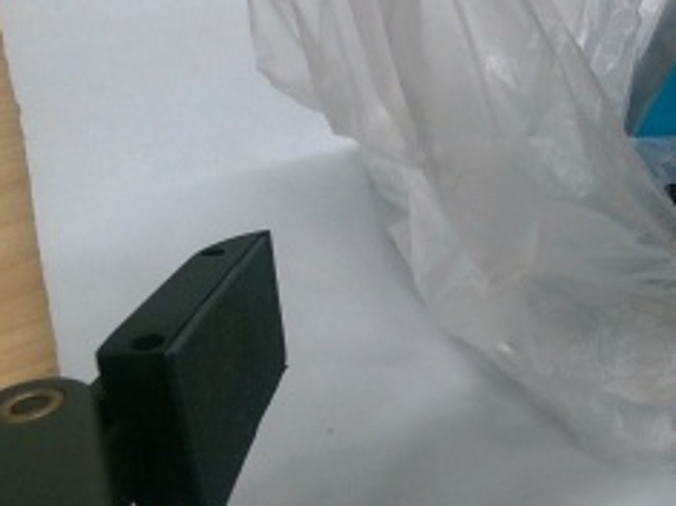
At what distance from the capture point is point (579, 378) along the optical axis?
162 millimetres

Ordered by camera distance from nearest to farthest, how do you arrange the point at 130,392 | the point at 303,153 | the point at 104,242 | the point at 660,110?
1. the point at 130,392
2. the point at 660,110
3. the point at 104,242
4. the point at 303,153

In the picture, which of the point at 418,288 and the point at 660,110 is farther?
the point at 418,288

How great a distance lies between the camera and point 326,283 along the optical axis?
18.7 centimetres

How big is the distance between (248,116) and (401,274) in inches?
3.25

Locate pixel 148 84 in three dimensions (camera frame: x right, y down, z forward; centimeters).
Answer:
(-6.4, -5.8, 23.5)

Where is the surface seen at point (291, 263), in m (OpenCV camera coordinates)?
(-0.013, 0.003, 0.190)

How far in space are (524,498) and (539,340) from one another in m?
0.042

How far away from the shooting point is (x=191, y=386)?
0.078 metres

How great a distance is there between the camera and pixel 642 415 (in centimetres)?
15.9

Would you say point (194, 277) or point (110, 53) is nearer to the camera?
point (194, 277)

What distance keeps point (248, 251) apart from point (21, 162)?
0.159 metres

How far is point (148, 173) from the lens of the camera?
20.9 cm

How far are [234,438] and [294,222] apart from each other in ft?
0.379

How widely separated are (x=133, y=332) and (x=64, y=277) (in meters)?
0.117

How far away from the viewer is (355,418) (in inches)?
6.32

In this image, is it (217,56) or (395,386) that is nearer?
(395,386)

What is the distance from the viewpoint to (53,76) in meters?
0.235

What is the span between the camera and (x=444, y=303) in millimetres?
178

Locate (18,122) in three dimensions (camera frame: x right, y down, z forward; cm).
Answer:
(-10.9, -4.5, 24.2)

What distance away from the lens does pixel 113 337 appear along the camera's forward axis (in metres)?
0.079

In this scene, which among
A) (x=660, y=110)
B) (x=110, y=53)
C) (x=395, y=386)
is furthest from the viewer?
(x=110, y=53)

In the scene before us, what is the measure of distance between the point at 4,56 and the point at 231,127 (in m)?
0.102
